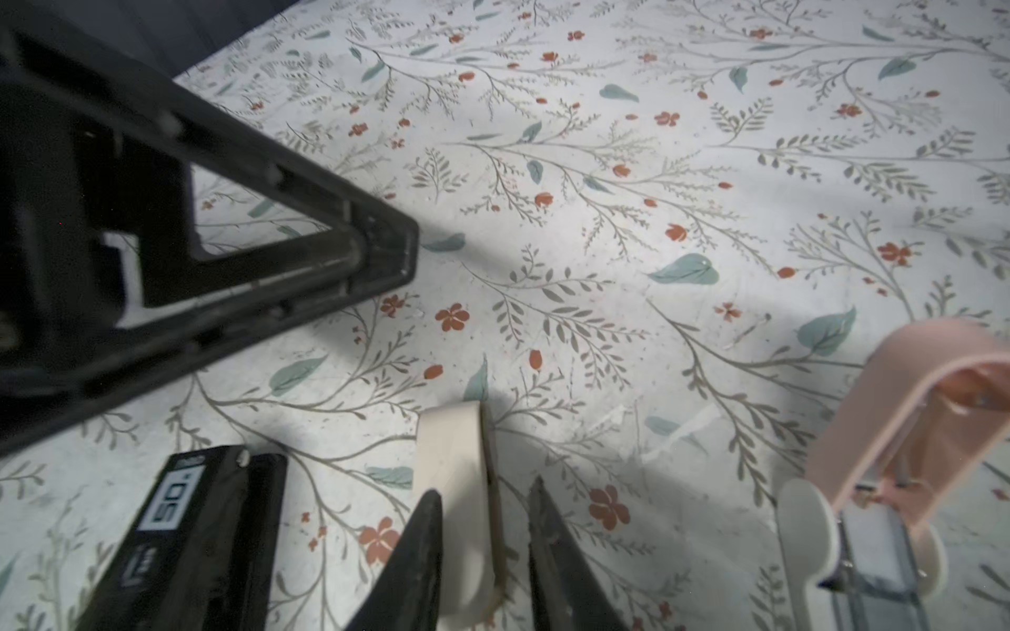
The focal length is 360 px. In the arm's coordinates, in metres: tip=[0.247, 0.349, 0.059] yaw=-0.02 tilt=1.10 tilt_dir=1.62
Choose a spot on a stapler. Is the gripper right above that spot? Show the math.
Stapler: pixel (871, 507)
Where the gripper would land: (488, 516)
Gap right in the image ~ 0.114 m
Gap up in the image ~ 0.000 m
Image right, in the arm's axes = (cos(yaw), sin(yaw)) = (cos(-0.02), sin(-0.02)) = (1.000, -0.020)
Image up, in the arm's axes = (-sin(yaw), cos(yaw)) = (0.020, 1.000)
Move = gap right * image right + gap up * image up = 0.114 * (1.000, -0.020) + 0.000 * (0.020, 1.000) = (0.114, -0.002) m
Target = tip + move = (0.247, 0.349) + (0.114, -0.002) = (0.361, 0.347) m
Distance to move = sqrt(0.114**2 + (-0.002)**2) = 0.114 m
Lined up (within 0.02 m)? 0.114 >= 0.02, so no
